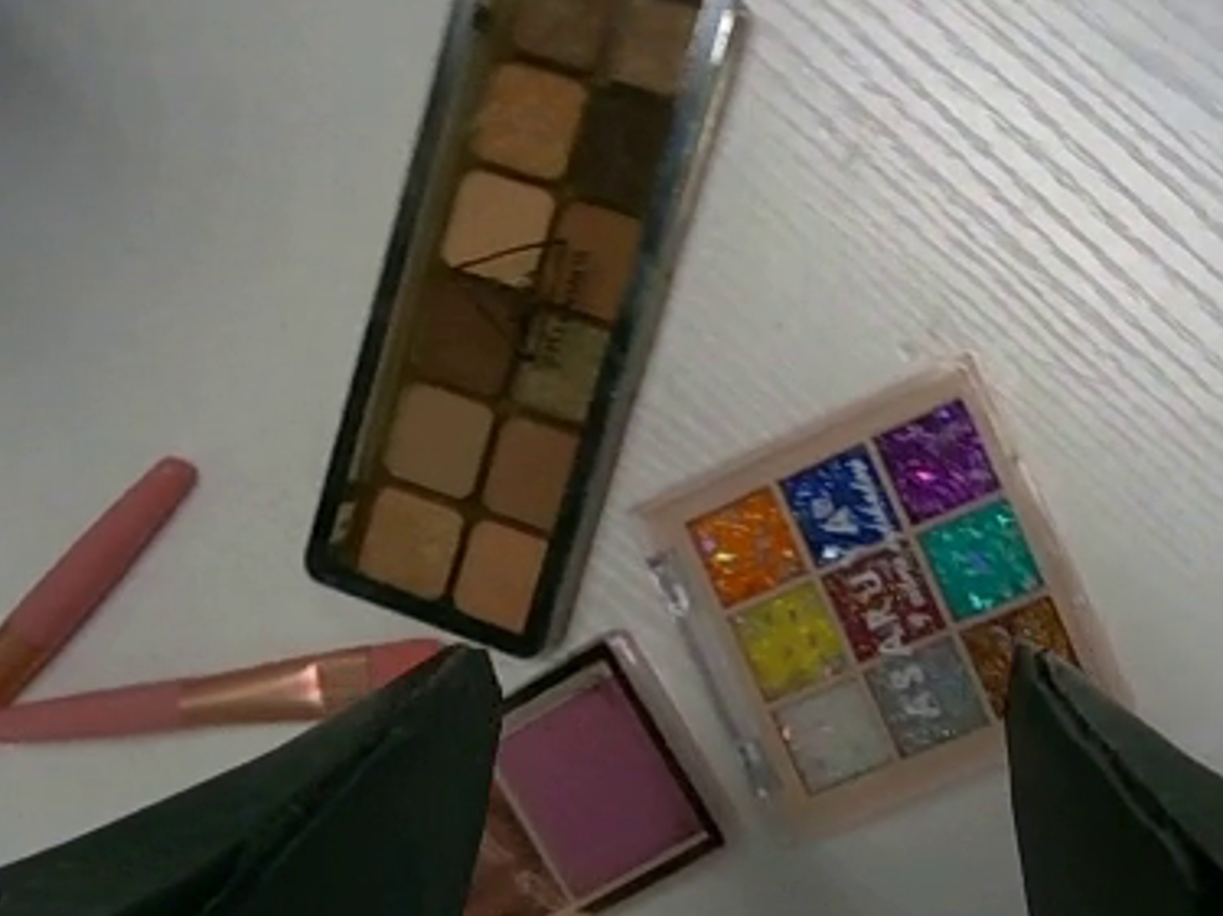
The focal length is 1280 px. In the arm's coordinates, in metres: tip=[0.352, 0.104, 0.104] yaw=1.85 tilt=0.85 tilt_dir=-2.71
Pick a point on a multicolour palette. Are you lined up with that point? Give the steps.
Multicolour palette: at (856, 575)
Going straight down, the gripper lands at: (846, 603)
Offset right in the picture ~ 0.003 m
Offset up in the picture ~ 0.005 m
Picture right, in the arm's axes = (cos(yaw), sin(yaw)) = (cos(1.85), sin(1.85)) = (-0.276, 0.961)
Picture up, in the arm's axes = (-sin(yaw), cos(yaw)) = (-0.961, -0.276)
Move = offset right * picture right + offset up * picture up = 0.003 * (-0.276, 0.961) + 0.005 * (-0.961, -0.276) = (-0.006, 0.002) m
Target = tip + move = (0.352, 0.104) + (-0.006, 0.002) = (0.346, 0.106) m
Distance to move = sqrt((-0.006)**2 + 0.002**2) = 0.006 m
Lined up (within 0.02 m)? 0.006 < 0.02, so yes
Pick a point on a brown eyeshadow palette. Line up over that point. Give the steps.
Brown eyeshadow palette: at (588, 47)
Going straight down, the gripper lands at: (846, 603)
Offset right in the picture ~ -0.048 m
Offset up in the picture ~ 0.101 m
Picture right, in the arm's axes = (cos(yaw), sin(yaw)) = (cos(1.85), sin(1.85)) = (-0.276, 0.961)
Picture up, in the arm's axes = (-sin(yaw), cos(yaw)) = (-0.961, -0.276)
Move = offset right * picture right + offset up * picture up = -0.048 * (-0.276, 0.961) + 0.101 * (-0.961, -0.276) = (-0.084, -0.074) m
Target = tip + move = (0.352, 0.104) + (-0.084, -0.074) = (0.268, 0.030) m
Distance to move = sqrt((-0.084)**2 + (-0.074)**2) = 0.112 m
Already lined up (within 0.02 m)? 0.112 >= 0.02, so no
